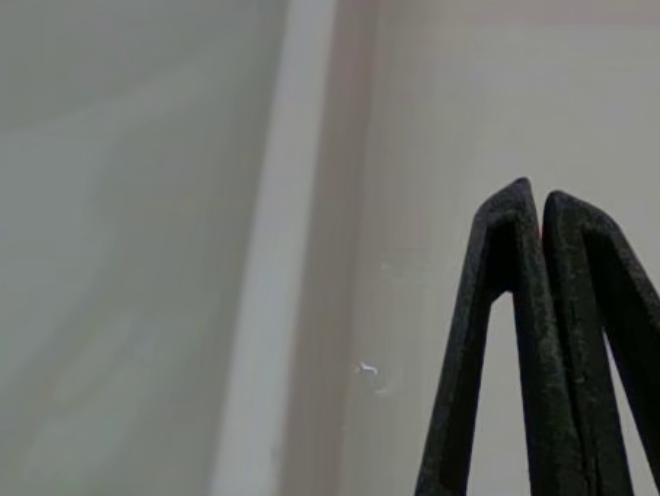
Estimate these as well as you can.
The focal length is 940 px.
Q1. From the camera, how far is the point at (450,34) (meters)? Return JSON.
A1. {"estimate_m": 0.345}

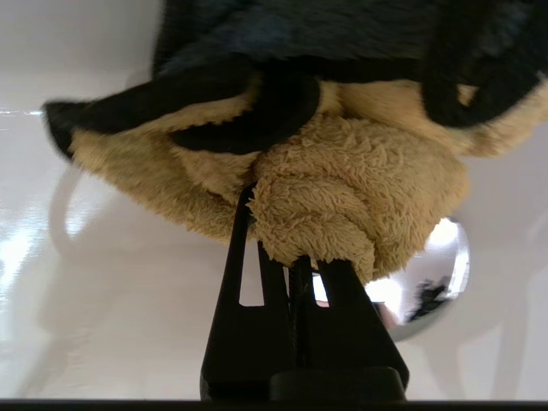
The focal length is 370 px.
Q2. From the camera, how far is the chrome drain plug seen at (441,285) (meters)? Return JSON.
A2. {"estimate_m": 0.181}

